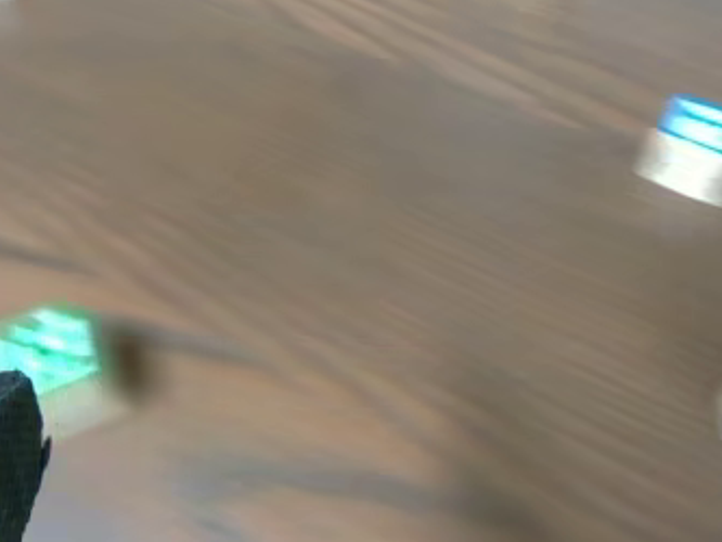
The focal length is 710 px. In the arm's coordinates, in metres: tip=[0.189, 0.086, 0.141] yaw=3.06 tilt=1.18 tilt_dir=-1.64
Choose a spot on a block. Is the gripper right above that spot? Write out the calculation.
Block: at (705, 146)
Where the gripper would land: below the picture
Offset right in the picture ≈ 0.137 m
Offset up in the picture ≈ 0.172 m
Picture right, in the arm's axes = (cos(yaw), sin(yaw)) = (cos(3.06), sin(3.06)) = (-0.997, 0.082)
Picture up, in the arm's axes = (-sin(yaw), cos(yaw)) = (-0.082, -0.997)
Move = offset right * picture right + offset up * picture up = 0.137 * (-0.997, 0.082) + 0.172 * (-0.082, -0.997) = (-0.151, -0.160) m
Goal = tip + move = (0.189, 0.086) + (-0.151, -0.160) = (0.038, -0.074) m
Length of the move = sqrt((-0.151)^2 + (-0.160)^2) = 0.220 m
Lined up (within 0.02 m)? 0.220 >= 0.02, so no
